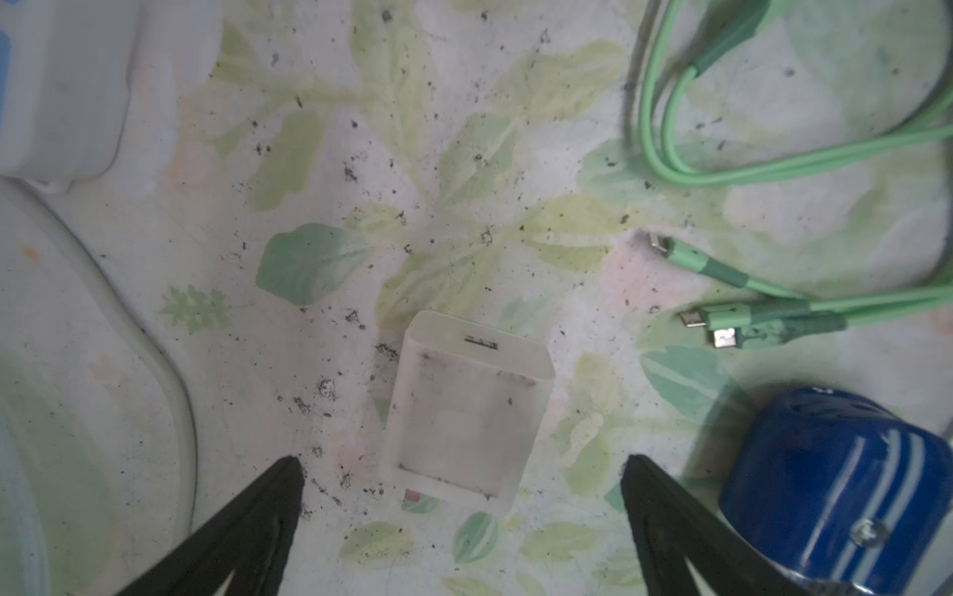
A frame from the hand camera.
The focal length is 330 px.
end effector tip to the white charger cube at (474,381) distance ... 1 inch.
